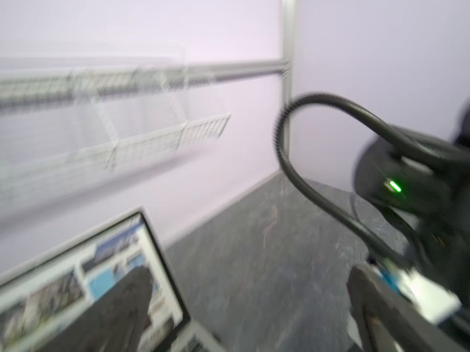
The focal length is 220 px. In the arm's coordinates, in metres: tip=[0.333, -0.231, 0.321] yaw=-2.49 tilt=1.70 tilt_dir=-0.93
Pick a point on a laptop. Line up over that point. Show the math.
Laptop: pixel (22, 309)
Going straight down, the gripper lands: below the image
Error right in the image ≈ -0.267 m
Error up in the image ≈ 0.109 m
Image right, in the arm's axes = (cos(yaw), sin(yaw)) = (cos(-2.49), sin(-2.49)) = (-0.795, -0.606)
Image up, in the arm's axes = (-sin(yaw), cos(yaw)) = (0.606, -0.795)
Move = error right * image right + error up * image up = -0.267 * (-0.795, -0.606) + 0.109 * (0.606, -0.795) = (0.278, 0.075) m
Goal = tip + move = (0.333, -0.231) + (0.278, 0.075) = (0.611, -0.156) m
Distance to move = sqrt(0.278^2 + 0.075^2) = 0.288 m
Lined up already (within 0.02 m)? 0.288 >= 0.02, so no
